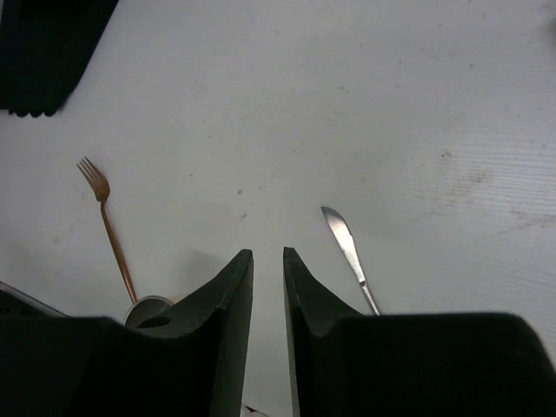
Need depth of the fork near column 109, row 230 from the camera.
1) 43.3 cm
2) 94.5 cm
1

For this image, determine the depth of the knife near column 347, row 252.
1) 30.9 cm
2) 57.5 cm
1

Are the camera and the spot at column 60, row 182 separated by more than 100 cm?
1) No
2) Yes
1

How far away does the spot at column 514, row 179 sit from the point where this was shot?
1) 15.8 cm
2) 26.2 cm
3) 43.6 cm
2

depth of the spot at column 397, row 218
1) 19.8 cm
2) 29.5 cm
2

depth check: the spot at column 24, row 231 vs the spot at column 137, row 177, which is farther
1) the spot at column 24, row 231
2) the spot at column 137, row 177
1

